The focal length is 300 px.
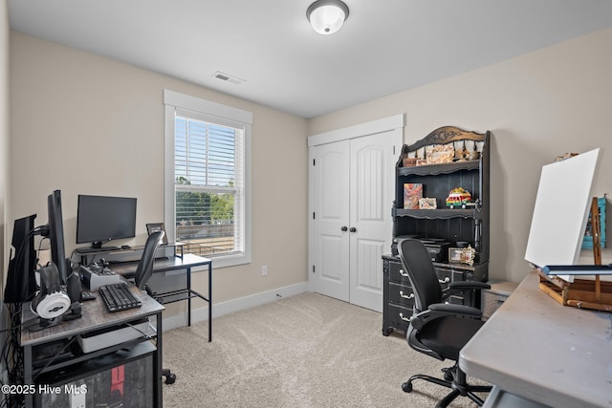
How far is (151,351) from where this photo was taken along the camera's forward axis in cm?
157

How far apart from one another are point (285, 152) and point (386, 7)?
2390mm

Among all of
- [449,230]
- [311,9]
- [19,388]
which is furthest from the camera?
[449,230]

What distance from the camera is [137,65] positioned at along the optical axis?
9.14 ft

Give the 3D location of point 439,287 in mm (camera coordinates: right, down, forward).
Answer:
(929, 579, 2068)

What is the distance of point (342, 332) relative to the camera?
2984 millimetres

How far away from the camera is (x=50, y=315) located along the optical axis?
1.29 m

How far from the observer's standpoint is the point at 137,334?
155 centimetres

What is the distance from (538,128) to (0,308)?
380 cm

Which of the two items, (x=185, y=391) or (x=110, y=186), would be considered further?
(x=110, y=186)

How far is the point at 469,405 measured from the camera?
187cm

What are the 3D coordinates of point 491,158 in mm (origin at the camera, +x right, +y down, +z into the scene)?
(1726, -426, 2756)

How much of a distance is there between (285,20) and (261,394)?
2574 millimetres

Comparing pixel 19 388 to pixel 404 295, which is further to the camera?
pixel 404 295

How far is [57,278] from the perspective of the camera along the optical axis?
4.54 feet

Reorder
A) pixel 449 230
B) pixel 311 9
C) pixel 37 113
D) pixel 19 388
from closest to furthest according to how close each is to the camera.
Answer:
pixel 19 388 → pixel 311 9 → pixel 37 113 → pixel 449 230

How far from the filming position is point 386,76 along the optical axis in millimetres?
2994

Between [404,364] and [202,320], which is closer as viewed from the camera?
[404,364]

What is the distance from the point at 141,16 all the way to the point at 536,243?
9.56 ft

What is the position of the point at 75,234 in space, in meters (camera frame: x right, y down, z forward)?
(-1.91, 0.25, 2.46)

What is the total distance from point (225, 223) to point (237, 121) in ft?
4.03

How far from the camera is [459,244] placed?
2.76 metres

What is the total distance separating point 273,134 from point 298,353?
2.66m
